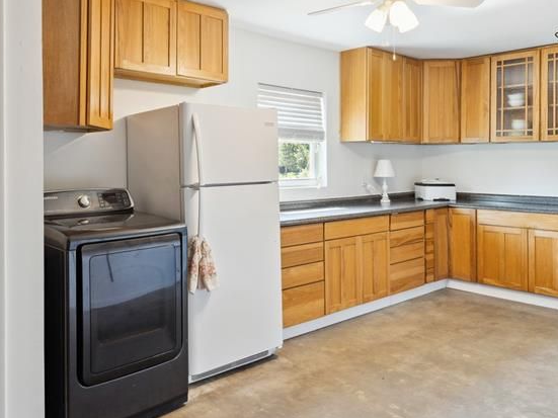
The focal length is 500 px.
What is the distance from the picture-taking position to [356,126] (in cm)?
492

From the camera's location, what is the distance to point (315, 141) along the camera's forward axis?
16.0ft

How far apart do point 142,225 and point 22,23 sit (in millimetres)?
1142

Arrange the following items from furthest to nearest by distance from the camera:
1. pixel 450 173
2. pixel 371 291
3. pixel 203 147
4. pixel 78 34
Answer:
pixel 450 173
pixel 371 291
pixel 203 147
pixel 78 34

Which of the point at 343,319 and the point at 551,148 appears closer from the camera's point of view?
the point at 343,319

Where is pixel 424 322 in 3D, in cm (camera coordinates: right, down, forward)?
(118, 91, 432)

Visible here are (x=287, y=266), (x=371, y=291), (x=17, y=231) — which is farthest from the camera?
(x=371, y=291)

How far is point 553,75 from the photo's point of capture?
4835 millimetres

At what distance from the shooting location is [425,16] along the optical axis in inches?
149

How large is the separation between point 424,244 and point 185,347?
3.04 metres

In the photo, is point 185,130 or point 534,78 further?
point 534,78

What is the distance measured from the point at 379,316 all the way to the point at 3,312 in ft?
10.4

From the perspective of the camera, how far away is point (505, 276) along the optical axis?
497cm

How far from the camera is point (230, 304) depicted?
314 centimetres

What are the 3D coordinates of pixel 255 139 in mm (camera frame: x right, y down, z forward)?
(-159, -463, 3240)

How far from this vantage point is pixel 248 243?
3229 millimetres

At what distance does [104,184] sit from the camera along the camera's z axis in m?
3.29

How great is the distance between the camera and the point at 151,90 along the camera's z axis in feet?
11.5

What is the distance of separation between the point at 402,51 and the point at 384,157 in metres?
1.18

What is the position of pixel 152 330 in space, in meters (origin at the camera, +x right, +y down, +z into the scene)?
(-0.67, 0.63, 2.65)

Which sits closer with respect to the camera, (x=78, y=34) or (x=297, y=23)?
(x=78, y=34)

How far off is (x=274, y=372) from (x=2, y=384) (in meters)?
1.68

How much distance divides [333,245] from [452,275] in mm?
1909
